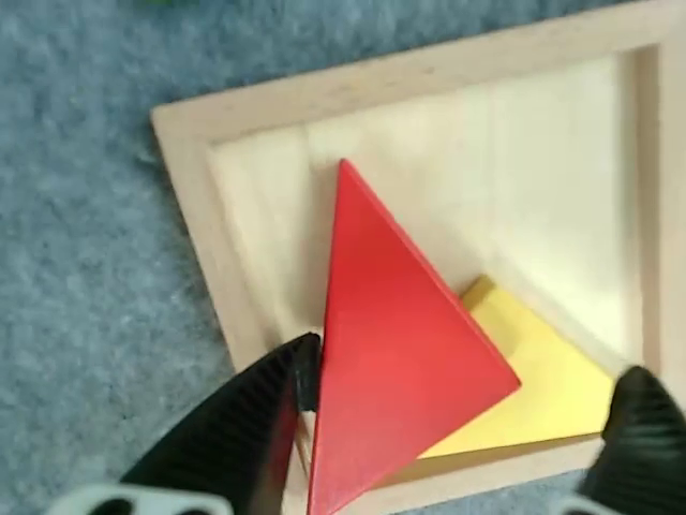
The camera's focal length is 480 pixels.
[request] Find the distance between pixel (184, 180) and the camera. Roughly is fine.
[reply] 11 centimeters
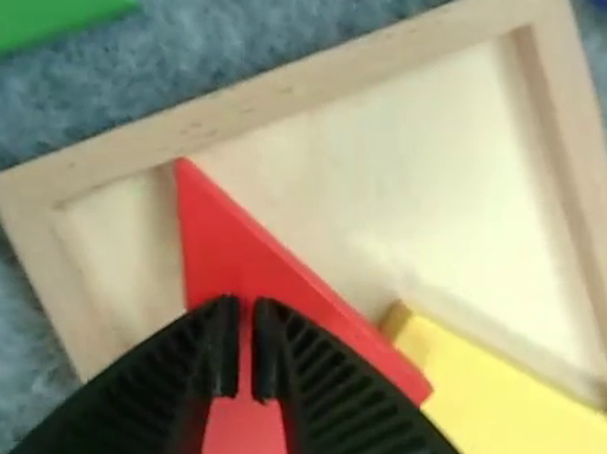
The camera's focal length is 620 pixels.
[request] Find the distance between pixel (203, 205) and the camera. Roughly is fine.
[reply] 12 centimeters
